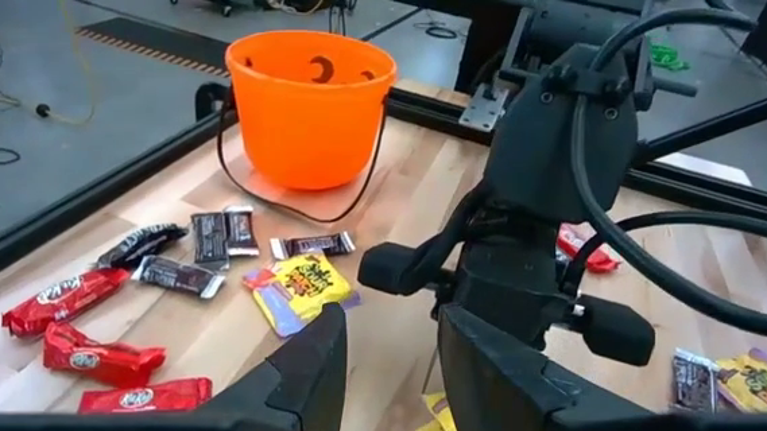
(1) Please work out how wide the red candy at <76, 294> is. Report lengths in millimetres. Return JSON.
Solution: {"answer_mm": 29}
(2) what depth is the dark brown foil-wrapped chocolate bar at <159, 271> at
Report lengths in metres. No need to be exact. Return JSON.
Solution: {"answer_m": 0.38}
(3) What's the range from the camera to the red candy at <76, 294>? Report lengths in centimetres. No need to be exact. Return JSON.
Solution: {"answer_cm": 34}
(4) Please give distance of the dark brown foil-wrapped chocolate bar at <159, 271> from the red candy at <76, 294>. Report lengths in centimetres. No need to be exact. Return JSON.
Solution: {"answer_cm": 6}
